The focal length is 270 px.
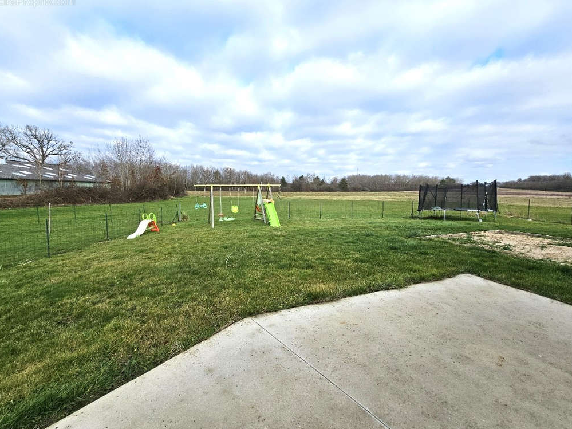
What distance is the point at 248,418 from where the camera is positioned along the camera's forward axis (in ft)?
5.25

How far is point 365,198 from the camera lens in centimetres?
4738

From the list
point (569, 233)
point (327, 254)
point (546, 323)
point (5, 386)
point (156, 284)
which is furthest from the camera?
point (569, 233)

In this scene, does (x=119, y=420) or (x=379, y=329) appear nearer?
(x=119, y=420)

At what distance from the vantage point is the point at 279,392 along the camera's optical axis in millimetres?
1810

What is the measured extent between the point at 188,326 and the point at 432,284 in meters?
3.25

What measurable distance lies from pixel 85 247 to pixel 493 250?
1007 cm

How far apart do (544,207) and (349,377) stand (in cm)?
3431

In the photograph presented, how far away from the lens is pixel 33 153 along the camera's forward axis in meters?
35.7

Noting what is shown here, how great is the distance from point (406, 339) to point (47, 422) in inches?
104

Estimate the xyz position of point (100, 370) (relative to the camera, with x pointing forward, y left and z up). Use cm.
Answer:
(205, 142, -120)

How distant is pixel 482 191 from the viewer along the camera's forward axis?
13844 mm

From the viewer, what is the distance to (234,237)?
7.92m

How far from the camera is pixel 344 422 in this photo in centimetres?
157

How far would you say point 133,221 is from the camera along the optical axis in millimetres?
14353

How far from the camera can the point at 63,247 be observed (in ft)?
24.2

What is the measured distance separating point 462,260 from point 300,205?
2183cm

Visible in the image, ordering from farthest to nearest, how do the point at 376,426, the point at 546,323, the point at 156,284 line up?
1. the point at 156,284
2. the point at 546,323
3. the point at 376,426

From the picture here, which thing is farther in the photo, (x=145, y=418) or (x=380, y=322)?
(x=380, y=322)

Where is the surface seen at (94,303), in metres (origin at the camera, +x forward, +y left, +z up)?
(3.40, 2.43, -1.13)

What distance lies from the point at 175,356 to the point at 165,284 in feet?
6.45

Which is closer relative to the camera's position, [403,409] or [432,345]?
[403,409]

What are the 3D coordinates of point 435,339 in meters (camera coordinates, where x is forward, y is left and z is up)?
(2.44, -1.33, -1.11)
